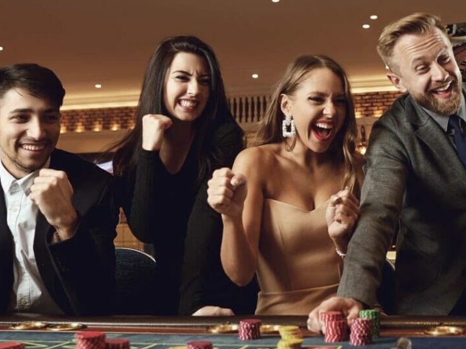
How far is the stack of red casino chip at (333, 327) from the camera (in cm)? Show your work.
Endpoints: (334, 311), (334, 343)
True size ≈ 7.1 cm
Apparent size = 343 - 311 = 32 px
Focal length ≈ 630 px
Distance from the camera = focal length * true size / apparent size = 630 * 7.1 / 32 = 139.8 cm
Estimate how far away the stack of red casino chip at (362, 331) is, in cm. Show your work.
Endpoints: (359, 317), (359, 346)
True size ≈ 6.1 cm
Apparent size = 346 - 317 = 29 px
Distance from the camera = focal length * true size / apparent size = 630 * 6.1 / 29 = 132.5 cm
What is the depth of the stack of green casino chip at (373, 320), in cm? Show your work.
Endpoints: (373, 309), (373, 337)
True size ≈ 6.5 cm
Apparent size = 337 - 309 = 28 px
Distance from the camera = focal length * true size / apparent size = 630 * 6.5 / 28 = 146.2 cm
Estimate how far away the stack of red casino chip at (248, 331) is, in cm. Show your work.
Endpoints: (237, 329), (260, 329)
True size ≈ 5.1 cm
Apparent size = 260 - 237 = 23 px
Distance from the camera = focal length * true size / apparent size = 630 * 5.1 / 23 = 139.7 cm
